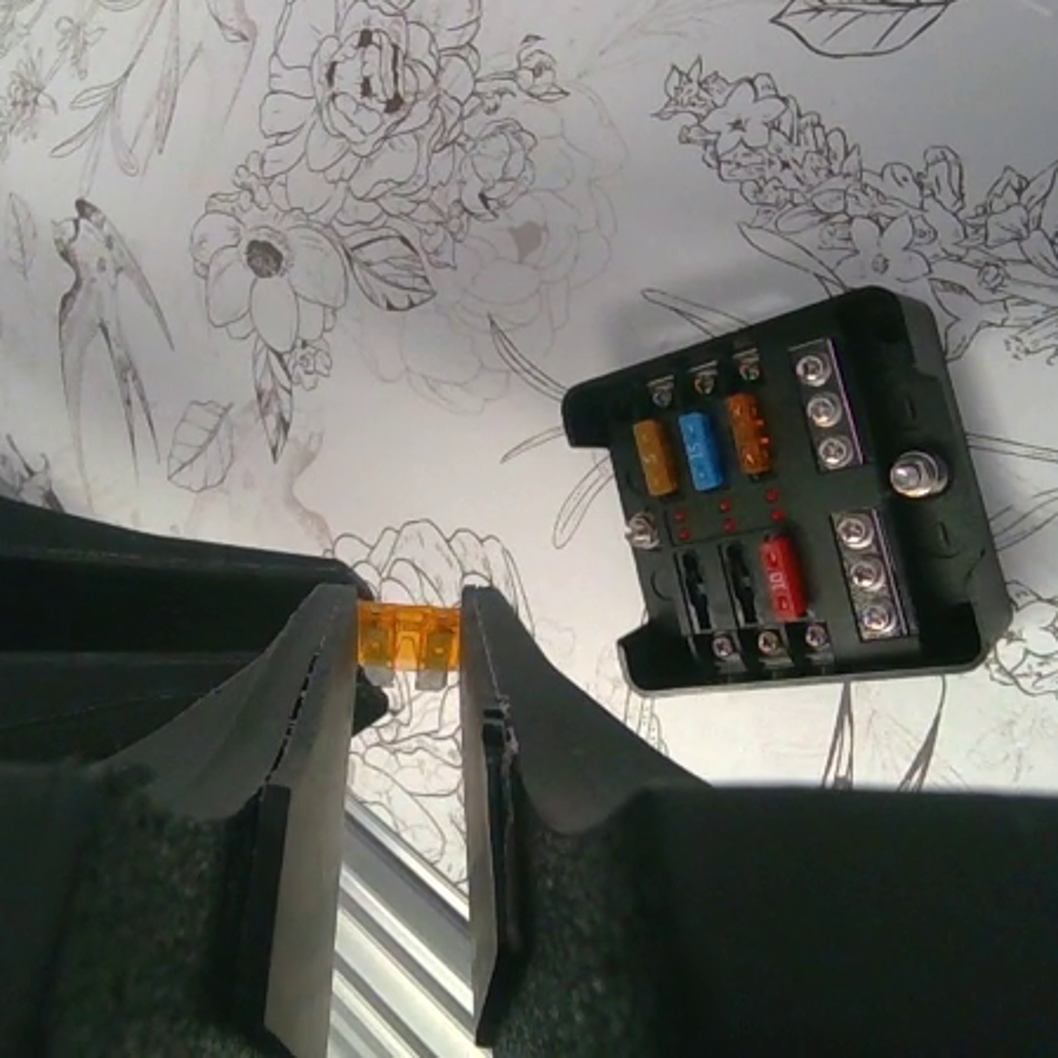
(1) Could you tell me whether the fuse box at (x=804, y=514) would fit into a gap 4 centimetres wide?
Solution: No.
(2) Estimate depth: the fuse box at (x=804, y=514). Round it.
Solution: Roughly 22 centimetres.
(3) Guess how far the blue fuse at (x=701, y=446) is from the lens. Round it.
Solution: Roughly 23 centimetres.
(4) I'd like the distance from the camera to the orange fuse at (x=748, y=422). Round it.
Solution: Roughly 22 centimetres.
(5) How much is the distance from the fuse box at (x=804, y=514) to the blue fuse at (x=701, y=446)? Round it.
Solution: Roughly 3 centimetres.
